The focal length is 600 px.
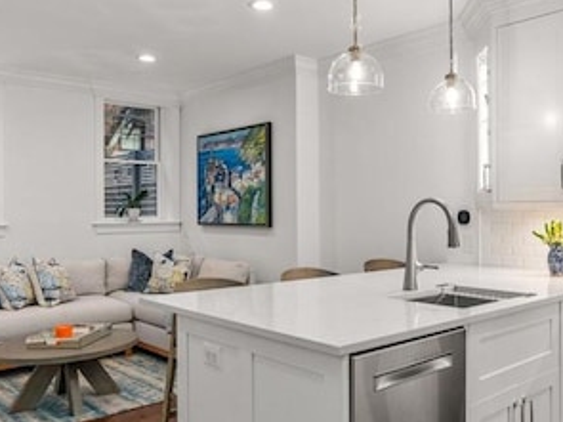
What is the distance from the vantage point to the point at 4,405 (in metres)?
4.15

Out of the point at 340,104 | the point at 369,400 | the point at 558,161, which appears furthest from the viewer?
the point at 340,104

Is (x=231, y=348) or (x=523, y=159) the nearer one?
(x=231, y=348)

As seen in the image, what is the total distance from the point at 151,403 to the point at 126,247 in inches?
111

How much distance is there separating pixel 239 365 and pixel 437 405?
27.9 inches

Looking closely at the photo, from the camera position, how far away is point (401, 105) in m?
4.70

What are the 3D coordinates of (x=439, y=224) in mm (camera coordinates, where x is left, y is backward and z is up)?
(-1188, -4397, -101)

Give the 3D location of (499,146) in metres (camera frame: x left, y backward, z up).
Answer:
(-1.34, -3.59, 0.40)

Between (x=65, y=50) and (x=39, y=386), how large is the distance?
2755mm

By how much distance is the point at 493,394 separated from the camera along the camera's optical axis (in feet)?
7.49

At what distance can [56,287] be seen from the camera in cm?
548

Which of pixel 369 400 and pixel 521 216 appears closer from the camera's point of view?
pixel 369 400

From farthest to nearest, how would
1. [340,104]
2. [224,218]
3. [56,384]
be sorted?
1. [224,218]
2. [340,104]
3. [56,384]

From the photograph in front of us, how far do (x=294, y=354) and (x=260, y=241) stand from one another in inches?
155

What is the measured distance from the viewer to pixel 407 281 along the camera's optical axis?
9.10 feet

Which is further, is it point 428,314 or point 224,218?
point 224,218

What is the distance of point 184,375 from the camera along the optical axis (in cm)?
245

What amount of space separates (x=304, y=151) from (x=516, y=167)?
2218 millimetres

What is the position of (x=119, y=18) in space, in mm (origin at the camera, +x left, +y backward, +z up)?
(1112, -4293, 1335)

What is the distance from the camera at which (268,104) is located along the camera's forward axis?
225 inches

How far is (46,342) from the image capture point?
4067 mm

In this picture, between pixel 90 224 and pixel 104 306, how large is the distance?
1254 mm

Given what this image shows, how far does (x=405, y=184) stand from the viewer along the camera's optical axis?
466cm
